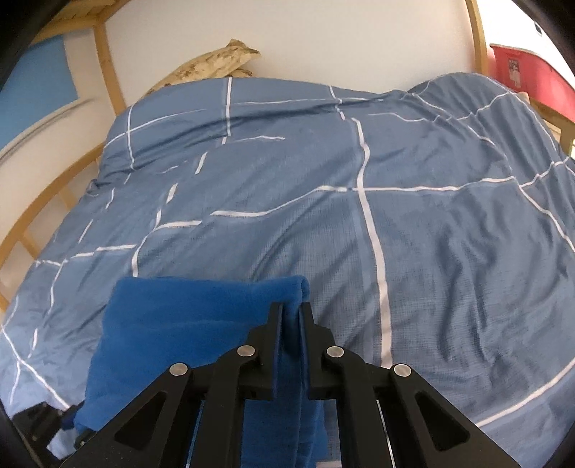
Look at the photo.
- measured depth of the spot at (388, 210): 24.4 cm
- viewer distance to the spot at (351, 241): 22.3 cm
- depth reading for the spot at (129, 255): 26.6 cm
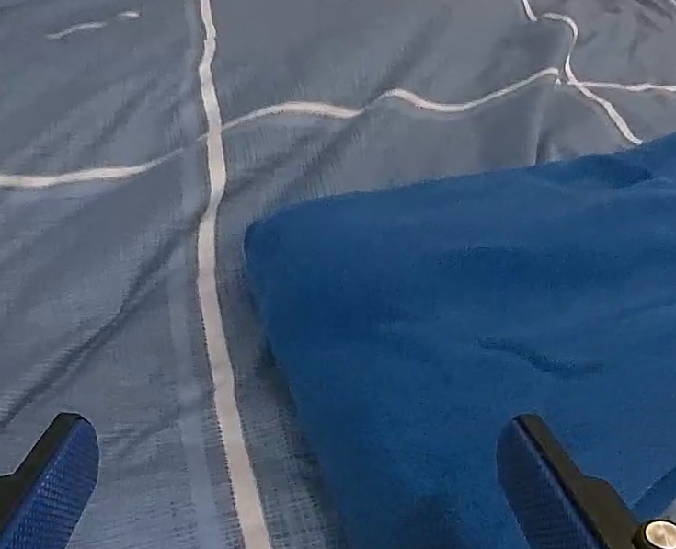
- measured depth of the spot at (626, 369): 15.6 cm
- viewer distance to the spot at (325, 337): 19.6 cm
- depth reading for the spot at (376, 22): 40.3 cm
